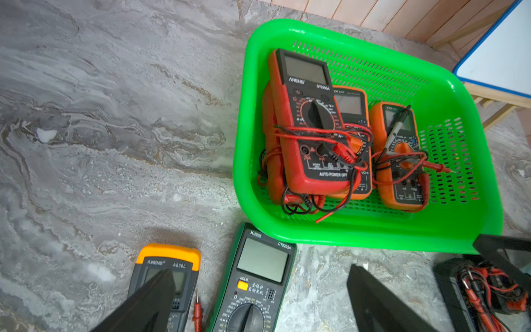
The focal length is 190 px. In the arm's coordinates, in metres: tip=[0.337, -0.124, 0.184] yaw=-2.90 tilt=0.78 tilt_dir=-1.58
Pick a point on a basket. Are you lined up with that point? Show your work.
Basket: pixel (374, 235)
Where the gripper would land if lowered straight down: (233, 247)
Error right in the image ≈ 0.144 m
Error up in the image ≈ 0.013 m
Image right, in the arm's axes = (cos(yaw), sin(yaw)) = (cos(-2.90), sin(-2.90)) = (-0.971, -0.239)
Image up, in the arm's axes = (-sin(yaw), cos(yaw)) = (0.239, -0.971)
Move = error right * image right + error up * image up = 0.144 * (-0.971, -0.239) + 0.013 * (0.239, -0.971) = (-0.137, -0.047) m
Goal = tip + move = (0.337, -0.124) + (-0.137, -0.047) = (0.200, -0.171) m
Length of the move = sqrt((-0.137)^2 + (-0.047)^2) = 0.145 m
Lined up (within 0.02 m)? 0.145 >= 0.02, so no
